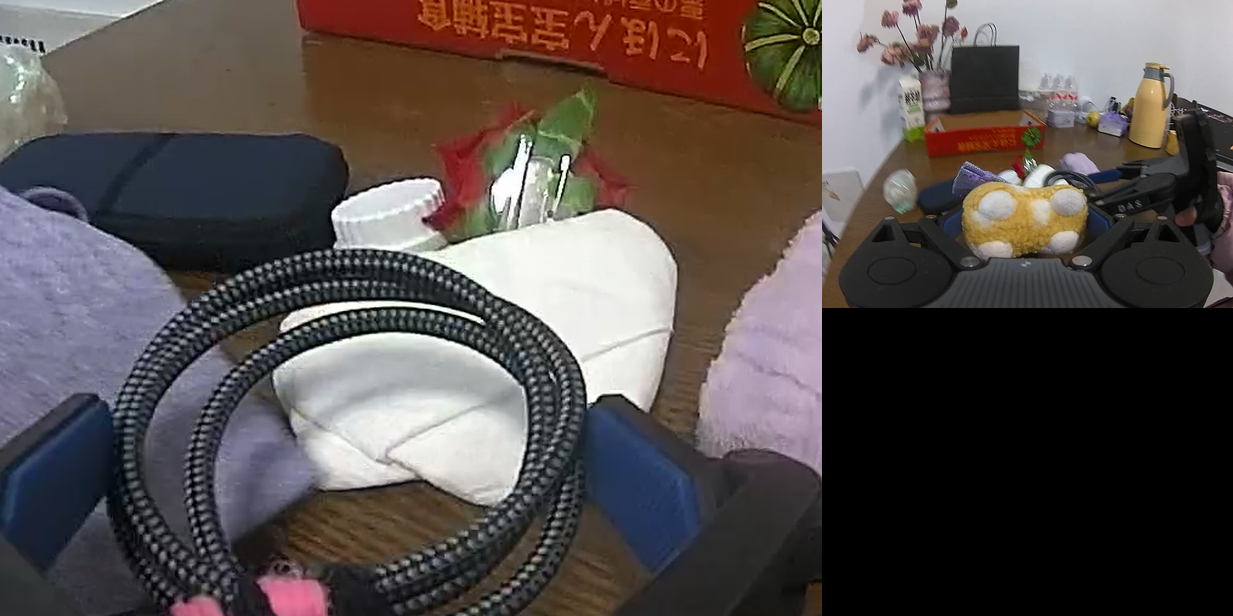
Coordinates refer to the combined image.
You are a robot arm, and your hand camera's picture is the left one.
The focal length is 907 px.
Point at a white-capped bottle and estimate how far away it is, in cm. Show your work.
Pixel: (383, 212)
Edge pixels: (331, 222), (435, 213)
Size in pixels = √((435 - 331)² + (222 - 213)²) = 104 px
Actual size ≈ 3.4 cm
Depth = focal length × actual size / size in pixels = 907 × 3.4 / 104 = 29.7 cm
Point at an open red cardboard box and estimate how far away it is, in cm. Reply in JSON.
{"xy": [590, 24], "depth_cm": 40.6}
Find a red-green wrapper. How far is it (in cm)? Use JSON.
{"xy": [517, 158], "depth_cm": 27.4}
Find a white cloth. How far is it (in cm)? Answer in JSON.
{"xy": [609, 297], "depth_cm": 22.5}
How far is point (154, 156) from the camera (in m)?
0.33
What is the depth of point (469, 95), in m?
0.42
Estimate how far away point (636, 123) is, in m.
0.38
